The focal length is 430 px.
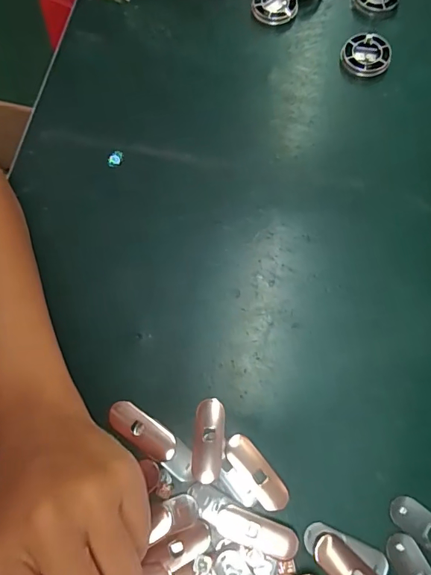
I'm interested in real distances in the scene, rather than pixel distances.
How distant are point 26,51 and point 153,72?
3.786ft

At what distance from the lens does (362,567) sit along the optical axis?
253 millimetres

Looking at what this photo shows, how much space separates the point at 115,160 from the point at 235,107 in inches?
4.20

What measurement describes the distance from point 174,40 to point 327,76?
13.5cm

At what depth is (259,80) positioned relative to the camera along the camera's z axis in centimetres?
35.9

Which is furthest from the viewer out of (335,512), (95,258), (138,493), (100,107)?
(100,107)

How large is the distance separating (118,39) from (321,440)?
1.186 feet

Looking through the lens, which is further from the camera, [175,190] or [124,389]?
[175,190]

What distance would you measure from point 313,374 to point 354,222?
11.6cm

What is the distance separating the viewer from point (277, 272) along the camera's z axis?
308 millimetres

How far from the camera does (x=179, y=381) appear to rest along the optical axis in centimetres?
29.1

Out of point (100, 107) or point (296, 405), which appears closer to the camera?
point (296, 405)

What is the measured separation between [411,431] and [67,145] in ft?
1.074

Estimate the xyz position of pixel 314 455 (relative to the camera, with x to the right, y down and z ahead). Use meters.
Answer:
(0.063, 0.107, 0.275)

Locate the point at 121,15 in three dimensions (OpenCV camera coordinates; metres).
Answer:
(-0.082, -0.239, 0.377)

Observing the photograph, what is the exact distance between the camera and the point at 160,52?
1.213 ft

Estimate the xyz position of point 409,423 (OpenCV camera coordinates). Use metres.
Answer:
(0.125, 0.087, 0.277)

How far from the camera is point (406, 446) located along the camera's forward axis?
27.3cm

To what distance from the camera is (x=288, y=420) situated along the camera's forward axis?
0.281 m

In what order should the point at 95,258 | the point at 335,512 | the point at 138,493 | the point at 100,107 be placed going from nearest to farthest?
the point at 138,493
the point at 335,512
the point at 95,258
the point at 100,107

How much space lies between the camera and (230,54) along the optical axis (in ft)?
1.197

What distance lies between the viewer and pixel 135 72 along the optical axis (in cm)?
36.6

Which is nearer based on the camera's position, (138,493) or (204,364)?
(138,493)
